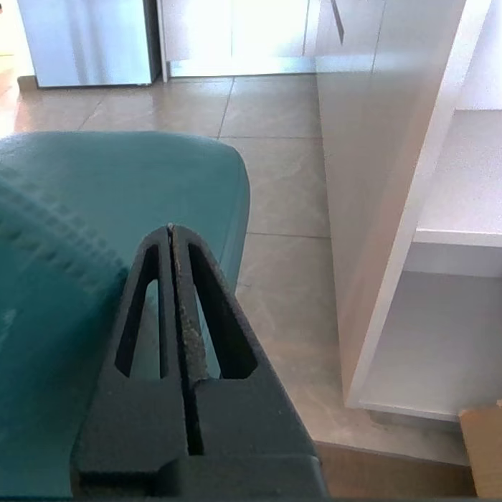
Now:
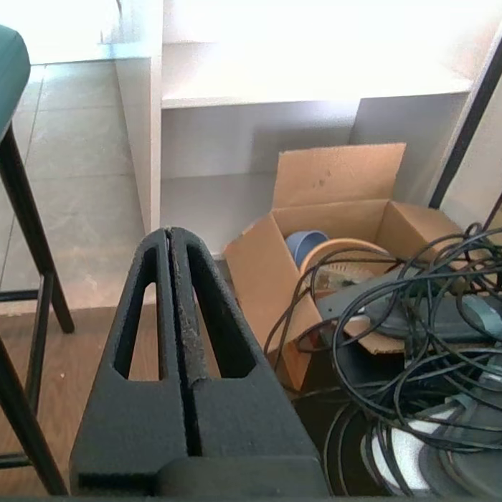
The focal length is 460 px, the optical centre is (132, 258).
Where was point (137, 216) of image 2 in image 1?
[327, 304]
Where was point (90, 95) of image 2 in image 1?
[281, 121]
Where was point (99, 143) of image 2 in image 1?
[286, 188]
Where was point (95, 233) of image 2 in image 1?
[271, 318]
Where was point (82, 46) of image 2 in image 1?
[278, 57]
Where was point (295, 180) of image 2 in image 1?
out of view
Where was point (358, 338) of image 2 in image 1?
out of view
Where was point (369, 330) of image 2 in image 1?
out of view
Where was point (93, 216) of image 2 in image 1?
[270, 293]
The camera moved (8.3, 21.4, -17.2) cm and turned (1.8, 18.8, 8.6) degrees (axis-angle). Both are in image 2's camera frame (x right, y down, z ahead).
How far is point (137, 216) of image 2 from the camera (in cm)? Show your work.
In image 1: (327, 304)
Lens distortion: small
Without the rotation = (327, 304) rotated by (-1.8, -18.8, -8.6) degrees = (172, 298)
Parallax in y = 298 − 216 = 82 px
Pixels from centre = 298 − 258 = 40 px
Depth = (focal length × move down − pixels from centre × move ahead) / parallax = (460 × 21.4 − 40 × (-17.2)) / 82 = (9844 − (-688)) / 82 = 10532 / 82 = 128.4 cm
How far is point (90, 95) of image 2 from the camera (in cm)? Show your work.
In image 1: (281, 121)
Lens distortion: small
Without the rotation = (281, 121) rotated by (-1.8, -18.8, -8.6) degrees = (105, 133)
Parallax in y = 133 − 95 = 38 px
Pixels from centre = 133 − 258 = -125 px
Depth = (focal length × move down − pixels from centre × move ahead) / parallax = (460 × 21.4 − (-125) × (-17.2)) / 38 = (9844 − 2150) / 38 = 7694 / 38 = 202.5 cm
